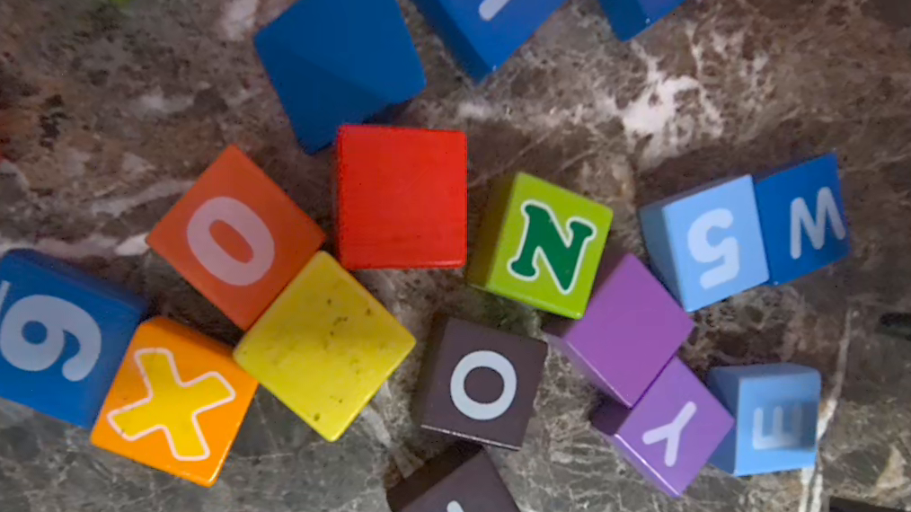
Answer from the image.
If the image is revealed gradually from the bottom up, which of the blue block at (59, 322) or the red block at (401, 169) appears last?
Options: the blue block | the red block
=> the red block
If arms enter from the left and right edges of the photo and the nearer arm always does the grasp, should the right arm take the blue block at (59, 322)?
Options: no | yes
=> no
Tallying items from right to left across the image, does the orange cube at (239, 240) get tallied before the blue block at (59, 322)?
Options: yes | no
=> yes
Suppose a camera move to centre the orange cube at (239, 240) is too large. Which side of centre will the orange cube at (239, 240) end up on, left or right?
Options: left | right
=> right
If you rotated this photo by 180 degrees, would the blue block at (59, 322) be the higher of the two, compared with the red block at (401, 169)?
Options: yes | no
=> yes
